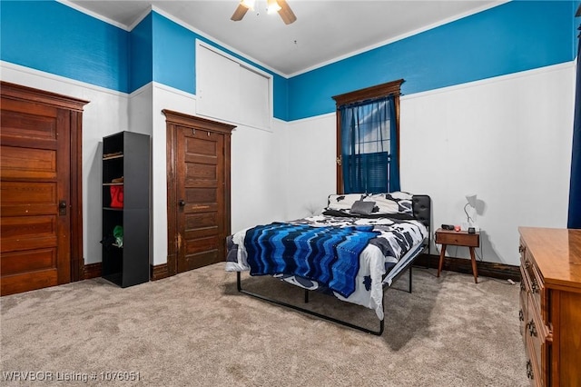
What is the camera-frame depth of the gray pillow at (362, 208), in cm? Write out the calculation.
Edge pixels: (351, 206), (374, 208)
Real size across the line of sight ≈ 34.1 cm
Size in the image = sqrt((374 - 351)^2 + (208 - 206)^2) = 23 px
Focal length ≈ 270 px
Depth = focal length * real size / size in the image = 270 * 34.1 / 23 = 400.3 cm
